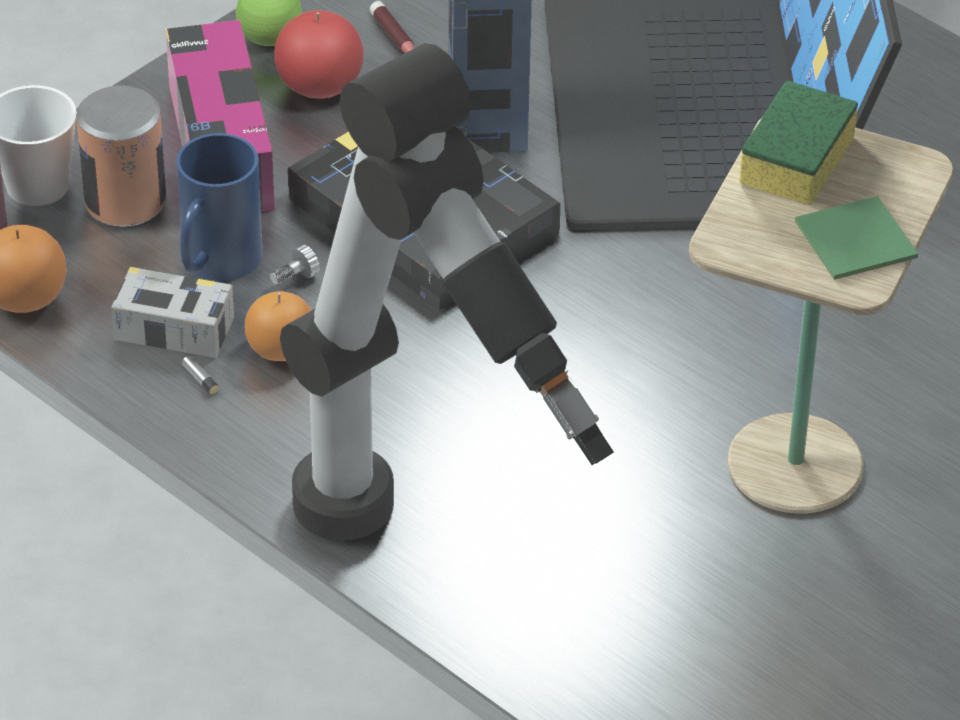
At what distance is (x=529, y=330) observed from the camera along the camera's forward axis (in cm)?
242.0

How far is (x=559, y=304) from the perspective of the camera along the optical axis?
299.1 cm

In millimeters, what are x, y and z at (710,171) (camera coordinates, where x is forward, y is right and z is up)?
(3101, 211, 172)

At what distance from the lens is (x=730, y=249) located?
8.567 ft

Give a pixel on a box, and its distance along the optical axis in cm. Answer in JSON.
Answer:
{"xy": [173, 312], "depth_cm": 292.0}

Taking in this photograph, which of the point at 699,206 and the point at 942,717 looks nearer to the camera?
the point at 942,717

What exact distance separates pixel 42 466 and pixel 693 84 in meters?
1.172

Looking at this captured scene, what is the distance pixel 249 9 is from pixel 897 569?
2.854ft

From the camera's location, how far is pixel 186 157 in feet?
9.761

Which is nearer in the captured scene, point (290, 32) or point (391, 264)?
point (391, 264)

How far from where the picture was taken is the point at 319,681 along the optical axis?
12.459 feet

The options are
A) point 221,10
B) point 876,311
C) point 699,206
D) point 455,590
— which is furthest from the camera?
point 221,10

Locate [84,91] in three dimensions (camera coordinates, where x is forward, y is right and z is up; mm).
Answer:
(4532, -528, 358)

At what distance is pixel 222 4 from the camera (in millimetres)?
4670

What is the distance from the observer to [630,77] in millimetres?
3199

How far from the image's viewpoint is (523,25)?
3.035 m

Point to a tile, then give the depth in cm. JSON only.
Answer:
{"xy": [856, 237], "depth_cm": 261.5}

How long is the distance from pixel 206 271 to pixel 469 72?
0.302m

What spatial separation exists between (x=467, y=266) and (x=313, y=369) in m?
0.277
